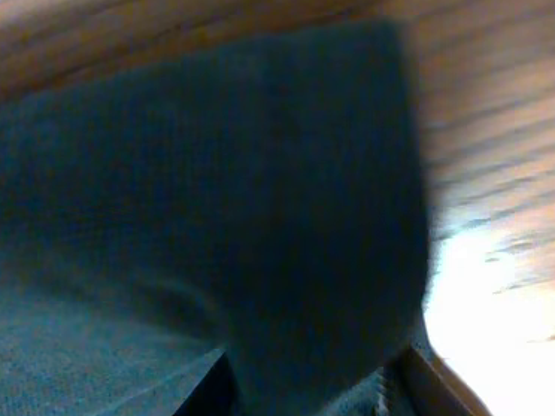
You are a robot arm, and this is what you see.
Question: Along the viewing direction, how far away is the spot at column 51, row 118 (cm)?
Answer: 7.3

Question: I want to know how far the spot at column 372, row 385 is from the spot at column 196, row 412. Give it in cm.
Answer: 5.0

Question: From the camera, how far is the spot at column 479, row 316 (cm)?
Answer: 9.2

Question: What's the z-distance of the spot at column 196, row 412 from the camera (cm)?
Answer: 6.4

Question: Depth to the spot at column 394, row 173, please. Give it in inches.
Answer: 3.0

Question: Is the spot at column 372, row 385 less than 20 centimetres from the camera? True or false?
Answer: True

